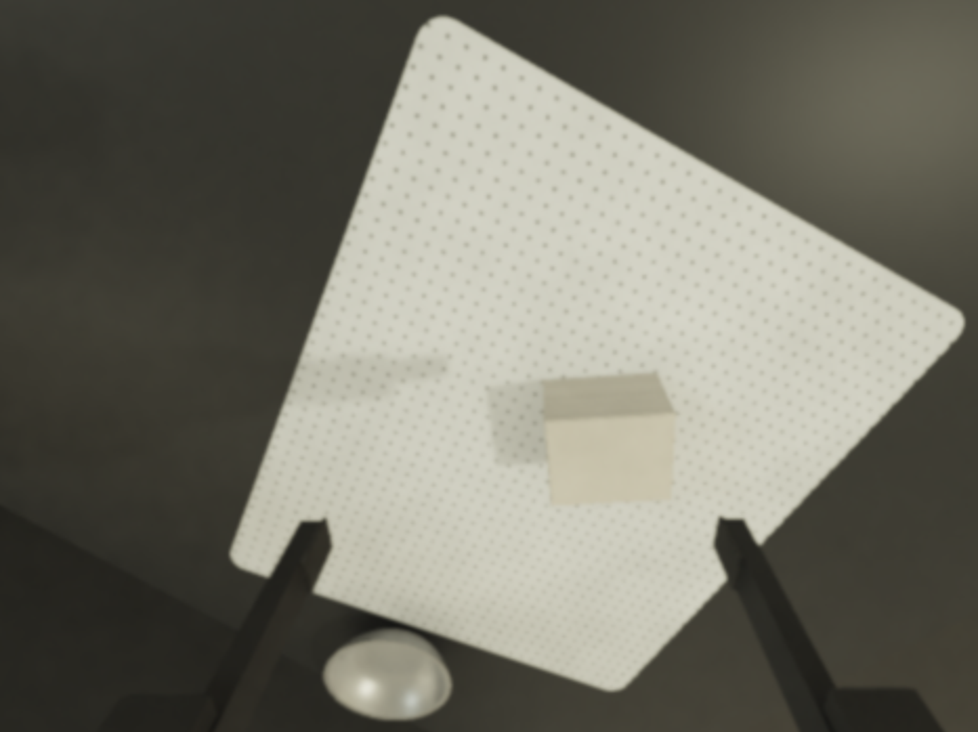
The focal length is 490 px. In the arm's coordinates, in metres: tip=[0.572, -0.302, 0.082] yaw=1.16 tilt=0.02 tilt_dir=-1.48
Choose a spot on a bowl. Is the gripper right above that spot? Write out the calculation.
Bowl: at (389, 676)
Going straight down, the gripper lands at: (529, 337)
Offset right in the image ≈ -0.099 m
Offset up in the image ≈ -0.268 m
Image right, in the arm's axes = (cos(yaw), sin(yaw)) = (cos(1.16), sin(1.16)) = (0.399, 0.917)
Image up, in the arm's axes = (-sin(yaw), cos(yaw)) = (-0.917, 0.399)
Move = offset right * image right + offset up * image up = -0.099 * (0.399, 0.917) + (-0.268) * (-0.917, 0.399) = (0.206, -0.198) m
Goal = tip + move = (0.572, -0.302) + (0.206, -0.198) = (0.778, -0.500) m
Length of the move = sqrt(0.206^2 + (-0.198)^2) = 0.286 m
Lined up (within 0.02 m)? 0.286 >= 0.02, so no
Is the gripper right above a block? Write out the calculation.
Block: at (609, 439)
Going straight down, the gripper lands at: (529, 337)
Offset right in the image ≈ 0.038 m
Offset up in the image ≈ -0.034 m
Image right, in the arm's axes = (cos(yaw), sin(yaw)) = (cos(1.16), sin(1.16)) = (0.399, 0.917)
Image up, in the arm's axes = (-sin(yaw), cos(yaw)) = (-0.917, 0.399)
Move = offset right * image right + offset up * image up = 0.038 * (0.399, 0.917) + (-0.034) * (-0.917, 0.399) = (0.046, 0.021) m
Goal = tip + move = (0.572, -0.302) + (0.046, 0.021) = (0.618, -0.281) m
Length of the move = sqrt(0.046^2 + 0.021^2) = 0.051 m
Lined up (within 0.02 m)? 0.051 >= 0.02, so no
